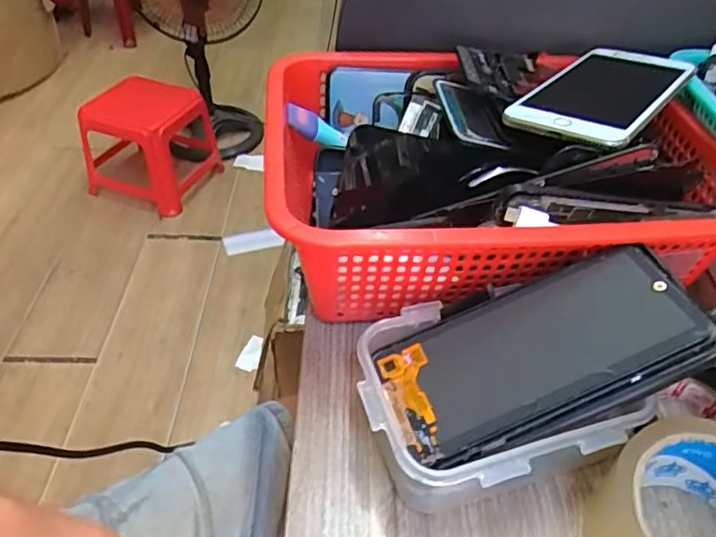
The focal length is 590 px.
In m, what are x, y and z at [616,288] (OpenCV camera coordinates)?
(0.132, 0.010, 0.292)

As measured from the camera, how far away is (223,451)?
51.5cm

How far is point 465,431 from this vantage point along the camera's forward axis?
0.868 ft

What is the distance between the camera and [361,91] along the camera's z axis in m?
0.441

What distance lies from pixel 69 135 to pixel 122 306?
74.4 centimetres

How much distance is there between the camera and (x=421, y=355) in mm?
300

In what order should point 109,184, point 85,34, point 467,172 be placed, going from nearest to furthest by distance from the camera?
point 467,172, point 109,184, point 85,34

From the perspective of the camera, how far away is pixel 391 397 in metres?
0.290

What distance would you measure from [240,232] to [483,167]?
1.206 meters

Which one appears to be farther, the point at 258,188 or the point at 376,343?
the point at 258,188

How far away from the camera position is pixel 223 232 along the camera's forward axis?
154.3cm

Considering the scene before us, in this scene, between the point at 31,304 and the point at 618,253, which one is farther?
the point at 31,304

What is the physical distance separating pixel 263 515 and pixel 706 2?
0.549 metres

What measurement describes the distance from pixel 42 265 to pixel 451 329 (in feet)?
4.568

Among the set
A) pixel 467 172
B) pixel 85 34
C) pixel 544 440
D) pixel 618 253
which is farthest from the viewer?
pixel 85 34

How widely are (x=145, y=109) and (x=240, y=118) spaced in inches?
16.45

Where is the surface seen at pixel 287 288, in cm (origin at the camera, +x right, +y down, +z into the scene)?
(-11.7, 3.4, 98.5)

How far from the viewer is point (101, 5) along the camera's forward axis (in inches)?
98.44

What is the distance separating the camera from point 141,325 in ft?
4.375

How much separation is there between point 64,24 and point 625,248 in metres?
2.666

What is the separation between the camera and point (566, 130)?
0.330 meters

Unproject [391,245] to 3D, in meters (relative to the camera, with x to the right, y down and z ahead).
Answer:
(0.017, -0.012, 0.302)
